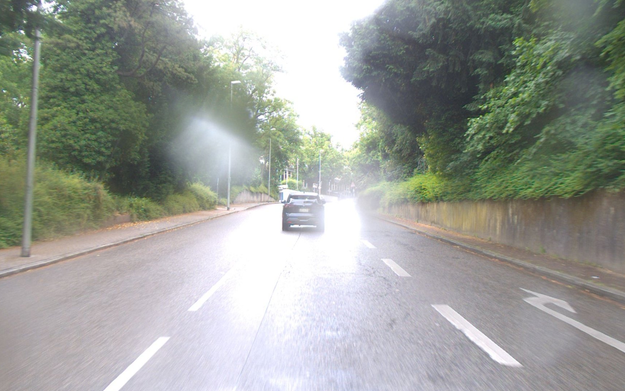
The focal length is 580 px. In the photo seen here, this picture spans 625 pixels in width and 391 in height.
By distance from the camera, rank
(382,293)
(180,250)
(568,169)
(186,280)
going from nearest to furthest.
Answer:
1. (382,293)
2. (186,280)
3. (568,169)
4. (180,250)

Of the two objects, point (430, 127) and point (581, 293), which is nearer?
point (581, 293)

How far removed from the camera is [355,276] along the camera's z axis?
10867 millimetres

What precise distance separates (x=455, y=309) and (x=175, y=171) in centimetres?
2772

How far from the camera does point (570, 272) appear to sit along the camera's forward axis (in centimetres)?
1138

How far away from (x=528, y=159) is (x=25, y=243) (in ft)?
48.9

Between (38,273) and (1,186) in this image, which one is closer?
(38,273)

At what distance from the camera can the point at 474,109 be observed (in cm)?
2007

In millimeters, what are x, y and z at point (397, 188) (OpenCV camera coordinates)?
(5817, -447, 39656)

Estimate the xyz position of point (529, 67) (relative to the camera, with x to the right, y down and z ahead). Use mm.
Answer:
(6019, -3392, 16090)

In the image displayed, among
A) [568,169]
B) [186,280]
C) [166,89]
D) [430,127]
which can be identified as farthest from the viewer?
[166,89]

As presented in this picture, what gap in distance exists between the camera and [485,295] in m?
9.10

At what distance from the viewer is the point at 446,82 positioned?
21079 millimetres

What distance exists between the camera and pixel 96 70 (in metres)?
24.6

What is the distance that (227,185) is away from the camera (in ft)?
198

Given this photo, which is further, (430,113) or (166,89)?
(166,89)

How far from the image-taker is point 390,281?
34.5ft

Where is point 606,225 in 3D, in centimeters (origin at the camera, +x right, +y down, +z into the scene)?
(631, 62, 1240)

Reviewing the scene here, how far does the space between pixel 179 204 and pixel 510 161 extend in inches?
842

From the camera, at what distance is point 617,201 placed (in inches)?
473

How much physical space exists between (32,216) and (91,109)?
7849mm

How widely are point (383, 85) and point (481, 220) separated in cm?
787

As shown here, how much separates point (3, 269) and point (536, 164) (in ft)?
44.2
